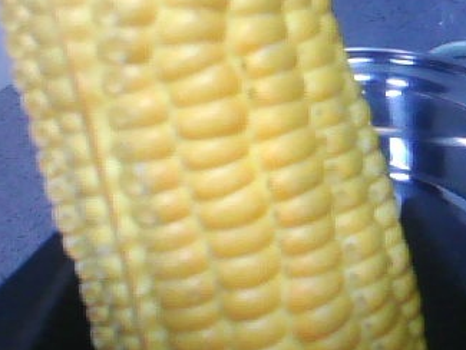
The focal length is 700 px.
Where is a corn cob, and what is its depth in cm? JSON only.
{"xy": [210, 159], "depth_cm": 8.4}
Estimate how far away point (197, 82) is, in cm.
8.3
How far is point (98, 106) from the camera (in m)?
0.085
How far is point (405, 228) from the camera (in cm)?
10.4
